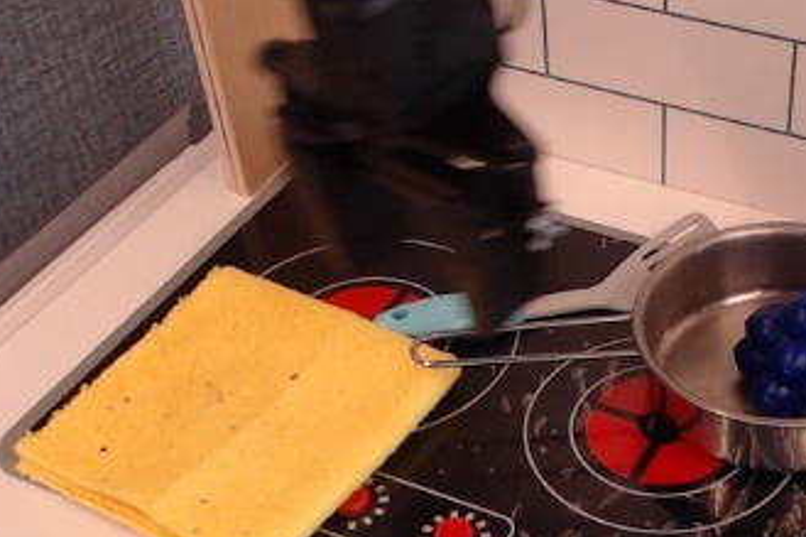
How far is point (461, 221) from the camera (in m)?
0.397
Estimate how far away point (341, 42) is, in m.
0.385
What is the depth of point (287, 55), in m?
0.426
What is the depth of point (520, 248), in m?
0.429
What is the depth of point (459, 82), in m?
0.408
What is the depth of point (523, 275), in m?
0.436
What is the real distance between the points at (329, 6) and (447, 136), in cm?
4.3
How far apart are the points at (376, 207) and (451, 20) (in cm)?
8.5
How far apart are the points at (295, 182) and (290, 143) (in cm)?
1.6
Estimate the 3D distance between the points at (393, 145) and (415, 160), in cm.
1.1
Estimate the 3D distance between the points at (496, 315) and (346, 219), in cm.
6.6
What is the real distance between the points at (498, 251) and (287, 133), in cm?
7.6
